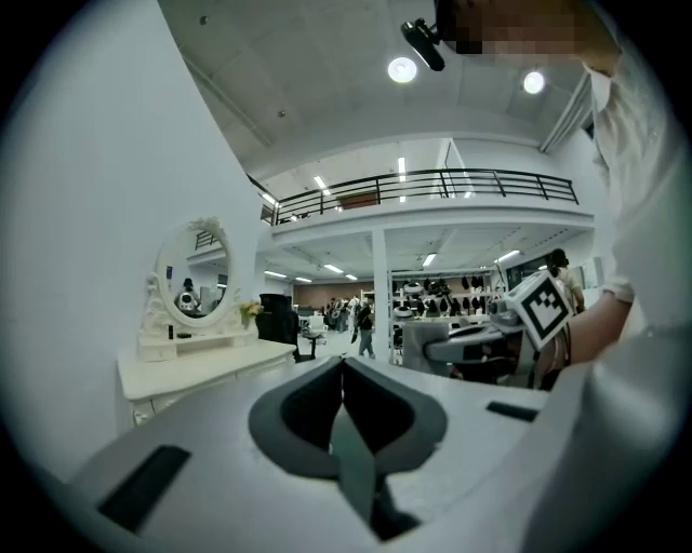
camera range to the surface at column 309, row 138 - 3.54 meters
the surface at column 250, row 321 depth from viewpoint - 1.16 meters
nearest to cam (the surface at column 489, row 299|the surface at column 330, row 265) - the surface at column 489, row 299
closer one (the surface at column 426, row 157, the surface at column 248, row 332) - the surface at column 248, row 332
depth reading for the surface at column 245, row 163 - 4.20 meters
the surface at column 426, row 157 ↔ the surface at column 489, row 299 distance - 4.07 meters
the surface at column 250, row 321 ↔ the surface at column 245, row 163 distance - 5.64 meters
